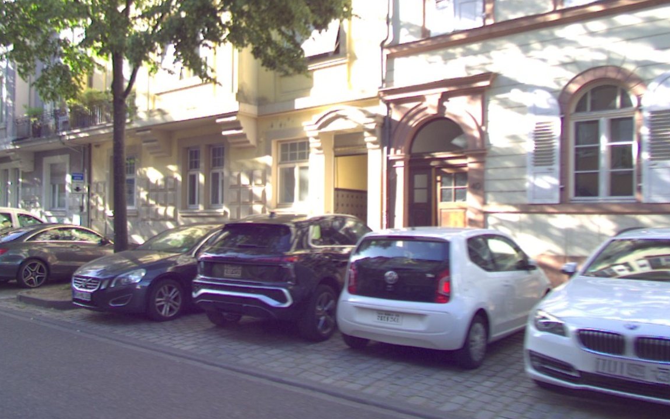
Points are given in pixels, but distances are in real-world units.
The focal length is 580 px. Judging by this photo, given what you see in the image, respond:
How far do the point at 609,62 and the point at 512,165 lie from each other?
238 centimetres

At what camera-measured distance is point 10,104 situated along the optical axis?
22617mm

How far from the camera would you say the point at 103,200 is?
20011 mm

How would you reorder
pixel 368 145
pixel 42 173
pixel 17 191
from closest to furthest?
pixel 368 145, pixel 42 173, pixel 17 191

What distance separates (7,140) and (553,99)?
68.2 feet

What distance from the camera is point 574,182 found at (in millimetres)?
11488

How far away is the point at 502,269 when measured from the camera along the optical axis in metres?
6.86

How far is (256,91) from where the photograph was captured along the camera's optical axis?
52.0 feet

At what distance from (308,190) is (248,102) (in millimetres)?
2819

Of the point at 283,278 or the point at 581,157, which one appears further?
the point at 581,157

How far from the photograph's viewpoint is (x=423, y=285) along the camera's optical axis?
6.16 metres

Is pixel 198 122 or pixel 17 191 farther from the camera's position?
pixel 17 191

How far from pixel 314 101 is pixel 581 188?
20.5ft

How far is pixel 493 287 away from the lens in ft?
21.8

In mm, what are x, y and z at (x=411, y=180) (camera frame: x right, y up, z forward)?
(1689, 630, 13374)

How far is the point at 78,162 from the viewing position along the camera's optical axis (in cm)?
2111

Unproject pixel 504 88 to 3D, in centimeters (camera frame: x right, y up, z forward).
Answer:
(331, 234, 1204)

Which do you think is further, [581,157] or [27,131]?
[27,131]

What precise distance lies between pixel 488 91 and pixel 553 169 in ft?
6.63

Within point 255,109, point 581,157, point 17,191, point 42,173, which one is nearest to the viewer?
point 581,157

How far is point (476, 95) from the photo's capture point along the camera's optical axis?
12.3 metres

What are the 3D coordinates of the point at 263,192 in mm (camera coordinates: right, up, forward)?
(-1953, 447, 15607)

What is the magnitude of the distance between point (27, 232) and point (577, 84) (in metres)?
11.5
